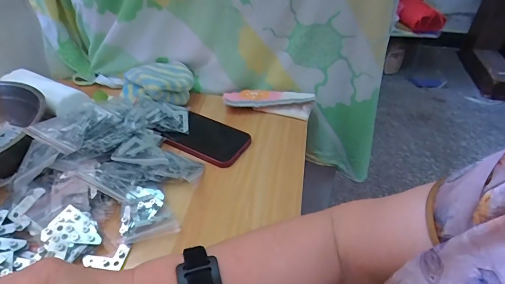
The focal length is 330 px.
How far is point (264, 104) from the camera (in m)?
0.548
